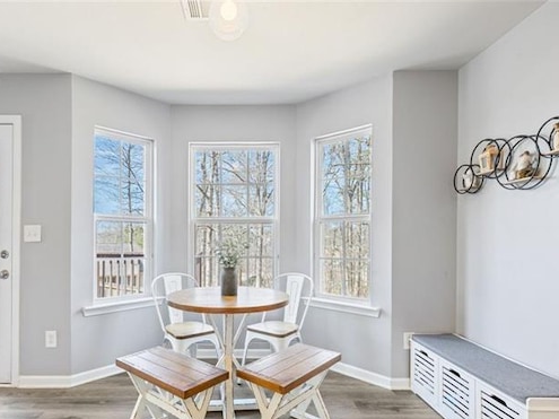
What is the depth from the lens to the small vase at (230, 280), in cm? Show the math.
Opposite edges: (229, 266), (229, 296)
Real size across the line of sight ~ 20.9 cm
Apparent size = 296 - 266 = 30 px
Focal length ~ 340 px
Depth = focal length * real size / apparent size = 340 * 20.9 / 30 = 236.9 cm
